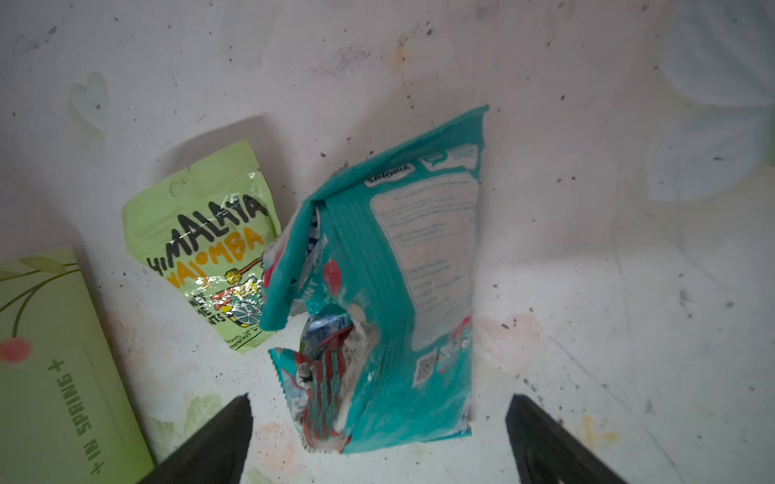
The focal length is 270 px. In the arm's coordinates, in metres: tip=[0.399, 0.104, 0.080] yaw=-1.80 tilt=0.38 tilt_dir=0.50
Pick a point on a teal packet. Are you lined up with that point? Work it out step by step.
Teal packet: pixel (372, 256)
Going straight down, the gripper lands at: (376, 411)
Offset right in the image ≈ -0.003 m
Offset up in the image ≈ 0.050 m
Image right, in the arm's axes = (cos(yaw), sin(yaw)) = (cos(-1.80), sin(-1.80)) = (-0.227, -0.974)
Image up, in the arm's axes = (-sin(yaw), cos(yaw)) = (0.974, -0.227)
Move = offset right · image right + offset up · image up = -0.003 · (-0.227, -0.974) + 0.050 · (0.974, -0.227) = (0.049, -0.008) m
Goal = tip + move = (0.399, 0.104) + (0.049, -0.008) = (0.448, 0.096) m
Distance to move = √(0.049² + (-0.008)²) = 0.050 m
Lined up (within 0.02 m)? 0.050 ≥ 0.02, so no
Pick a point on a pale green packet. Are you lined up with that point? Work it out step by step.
Pale green packet: pixel (200, 224)
Going straight down, the gripper lands at: (376, 411)
Offset right in the image ≈ -0.107 m
Offset up in the image ≈ 0.056 m
Image right, in the arm's axes = (cos(yaw), sin(yaw)) = (cos(-1.80), sin(-1.80)) = (-0.227, -0.974)
Image up, in the arm's axes = (-sin(yaw), cos(yaw)) = (0.974, -0.227)
Move = offset right · image right + offset up · image up = -0.107 · (-0.227, -0.974) + 0.056 · (0.974, -0.227) = (0.079, 0.092) m
Goal = tip + move = (0.399, 0.104) + (0.079, 0.092) = (0.478, 0.196) m
Distance to move = √(0.079² + 0.092²) = 0.121 m
Lined up (within 0.02 m)? 0.121 ≥ 0.02, so no
